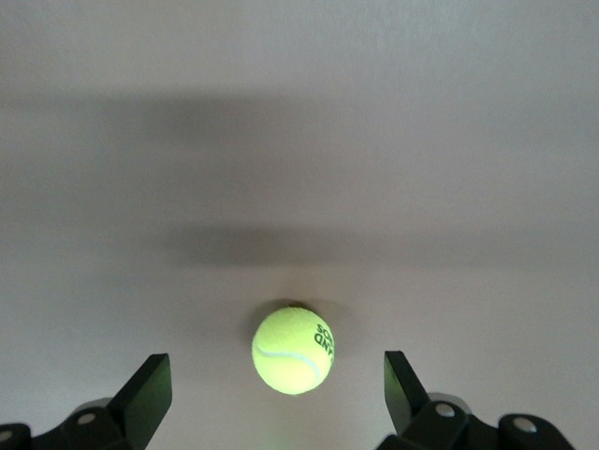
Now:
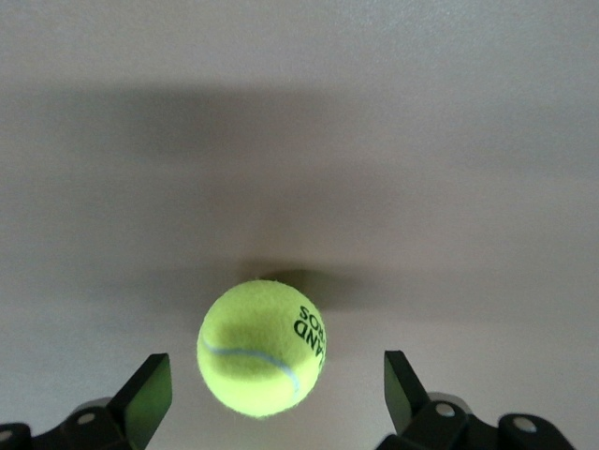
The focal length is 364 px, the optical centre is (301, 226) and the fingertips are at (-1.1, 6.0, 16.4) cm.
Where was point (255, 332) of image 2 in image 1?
[291, 342]
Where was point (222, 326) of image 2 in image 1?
[270, 339]
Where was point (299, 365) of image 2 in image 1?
[318, 361]
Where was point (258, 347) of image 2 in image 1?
[293, 351]
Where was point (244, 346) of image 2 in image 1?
[285, 350]
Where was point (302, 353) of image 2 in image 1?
[320, 354]
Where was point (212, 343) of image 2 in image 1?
[264, 349]
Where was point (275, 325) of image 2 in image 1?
[303, 337]
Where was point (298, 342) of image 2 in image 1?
[317, 347]
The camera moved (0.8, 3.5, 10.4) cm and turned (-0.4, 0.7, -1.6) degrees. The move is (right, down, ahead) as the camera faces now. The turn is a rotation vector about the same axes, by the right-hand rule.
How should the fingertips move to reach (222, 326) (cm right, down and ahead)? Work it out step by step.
In image 1: (270, 339)
Lens distortion: small
With the camera's turn undone = (270, 339) rotated by (0.4, -0.7, 1.6) degrees = (262, 335)
Disparity in x = 262 - 222 = 40 px
Pixels from centre = 262 - 301 = -39 px
Depth = (focal length * move right - pixels from centre * move ahead) / disparity = (364 * 0.8 - (-39) * 10.4) / 40 = (291.2 - (-405.6)) / 40 = 696.8 / 40 = 17.4 cm
Right of the camera = (x - centre x) * depth / focal length = (222 - 301) * 17.4 / 364 = -3.8 cm
Down from the camera = (y - centre y) * depth / focal length = (326 - 226) * 17.4 / 364 = 4.8 cm
From the fingertips = (right, down, depth) - fingertips = (-3.8, 4.8, 17.4) - (-1.1, 6.0, 16.4) = (-2.7, -1.2, 1.0) cm
Between the fingers? maybe
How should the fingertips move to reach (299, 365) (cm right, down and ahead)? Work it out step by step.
In image 1: (318, 361)
Lens distortion: small, but the shift is too small to rely on once the turn is undone
Depth: about 16.4 cm
Right of the camera = (x - centre x) * depth / focal length = (299 - 301) * 16.4 / 364 = -0.1 cm
Down from the camera = (y - centre y) * depth / focal length = (365 - 226) * 16.4 / 364 = 6.3 cm
From the fingertips = (right, down, depth) - fingertips = (-0.1, 6.3, 16.4) - (-1.1, 6.0, 16.4) = (1.0, 0.3, 0.0) cm
Between the fingers? yes
